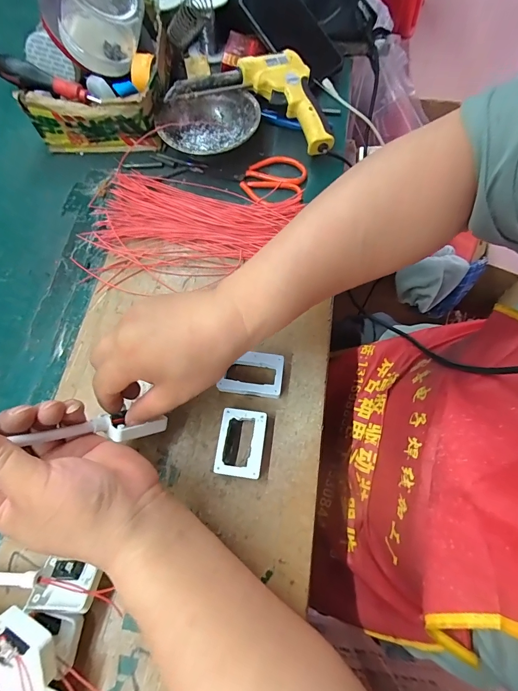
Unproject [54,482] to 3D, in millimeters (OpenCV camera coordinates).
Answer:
(-121, 81, 198)

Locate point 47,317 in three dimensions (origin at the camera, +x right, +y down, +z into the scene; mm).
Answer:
(-230, -31, 364)

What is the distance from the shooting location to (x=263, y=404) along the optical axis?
0.323 meters

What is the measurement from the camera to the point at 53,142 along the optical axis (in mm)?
434

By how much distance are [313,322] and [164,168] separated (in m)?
0.283

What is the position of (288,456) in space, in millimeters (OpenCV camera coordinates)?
(27, 101, 304)

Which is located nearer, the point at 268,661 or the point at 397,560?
the point at 268,661

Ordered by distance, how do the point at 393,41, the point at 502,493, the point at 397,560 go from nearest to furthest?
1. the point at 502,493
2. the point at 397,560
3. the point at 393,41

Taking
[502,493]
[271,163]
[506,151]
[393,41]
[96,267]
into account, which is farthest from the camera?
[393,41]

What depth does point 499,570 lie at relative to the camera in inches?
7.77

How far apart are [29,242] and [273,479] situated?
0.386 metres

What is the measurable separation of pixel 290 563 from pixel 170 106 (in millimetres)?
526

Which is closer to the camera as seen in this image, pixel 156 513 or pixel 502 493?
pixel 502 493

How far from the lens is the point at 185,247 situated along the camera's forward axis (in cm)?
38.6

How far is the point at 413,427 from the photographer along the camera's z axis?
0.320 m

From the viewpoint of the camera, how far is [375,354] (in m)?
0.427

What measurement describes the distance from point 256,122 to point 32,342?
361 millimetres

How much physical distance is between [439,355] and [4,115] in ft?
2.182

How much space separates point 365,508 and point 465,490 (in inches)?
7.09

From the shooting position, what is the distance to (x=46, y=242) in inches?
15.63

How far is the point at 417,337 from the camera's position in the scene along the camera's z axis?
0.422 metres

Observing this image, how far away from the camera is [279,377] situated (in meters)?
0.318

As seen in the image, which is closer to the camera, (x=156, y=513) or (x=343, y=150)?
(x=156, y=513)
